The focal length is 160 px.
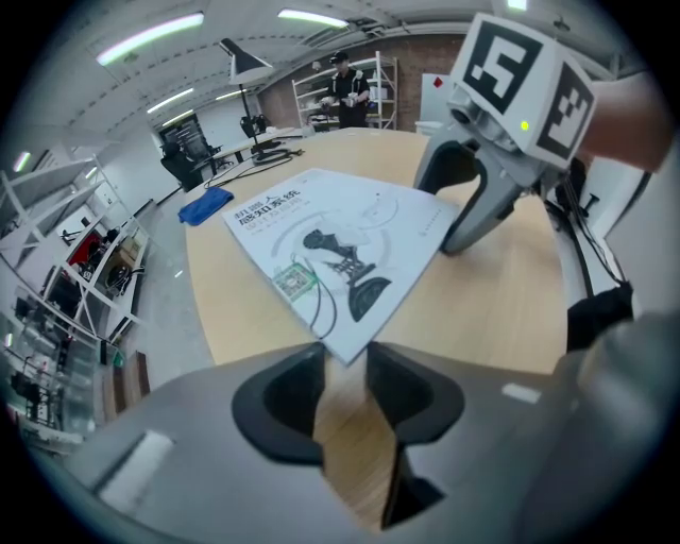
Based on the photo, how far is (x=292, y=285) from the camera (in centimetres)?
12.4

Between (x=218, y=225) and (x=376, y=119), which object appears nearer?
(x=218, y=225)

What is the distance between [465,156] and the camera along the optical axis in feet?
0.41

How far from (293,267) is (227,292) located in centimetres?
8.6

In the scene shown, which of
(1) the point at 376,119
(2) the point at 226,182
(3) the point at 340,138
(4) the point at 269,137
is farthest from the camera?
(1) the point at 376,119

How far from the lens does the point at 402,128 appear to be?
2.83 metres

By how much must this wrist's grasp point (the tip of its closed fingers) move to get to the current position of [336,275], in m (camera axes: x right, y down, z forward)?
(-0.012, -0.043, 0.015)

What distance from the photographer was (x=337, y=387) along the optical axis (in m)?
0.09

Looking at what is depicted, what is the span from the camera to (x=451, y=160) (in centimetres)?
13.8

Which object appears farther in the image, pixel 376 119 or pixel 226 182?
pixel 376 119

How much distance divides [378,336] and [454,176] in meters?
0.20

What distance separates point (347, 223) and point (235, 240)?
0.539 ft

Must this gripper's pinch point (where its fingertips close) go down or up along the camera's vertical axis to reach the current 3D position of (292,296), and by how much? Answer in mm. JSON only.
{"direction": "up", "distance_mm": 27}

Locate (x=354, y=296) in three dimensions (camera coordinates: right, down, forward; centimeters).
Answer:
(0.9, 2.5, 11.7)

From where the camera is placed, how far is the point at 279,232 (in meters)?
0.16

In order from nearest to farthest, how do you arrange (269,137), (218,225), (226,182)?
(218,225) < (226,182) < (269,137)

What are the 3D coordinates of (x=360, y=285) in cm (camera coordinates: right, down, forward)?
(1.4, 1.7, 12.1)

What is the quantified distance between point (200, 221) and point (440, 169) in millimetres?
417

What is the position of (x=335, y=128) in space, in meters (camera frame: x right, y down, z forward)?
(-0.179, -3.586, 3.468)

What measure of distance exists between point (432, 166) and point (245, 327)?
0.25 m

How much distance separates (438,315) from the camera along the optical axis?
0.374ft

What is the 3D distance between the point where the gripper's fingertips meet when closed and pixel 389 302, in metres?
0.04

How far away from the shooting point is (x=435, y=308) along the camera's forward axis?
0.12 m

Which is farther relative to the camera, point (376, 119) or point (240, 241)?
point (376, 119)

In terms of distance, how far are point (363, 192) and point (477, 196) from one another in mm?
117

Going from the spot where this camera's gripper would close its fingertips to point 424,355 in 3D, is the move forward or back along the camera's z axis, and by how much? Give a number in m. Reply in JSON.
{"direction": "back", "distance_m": 0.033}

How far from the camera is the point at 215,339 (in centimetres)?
11.5
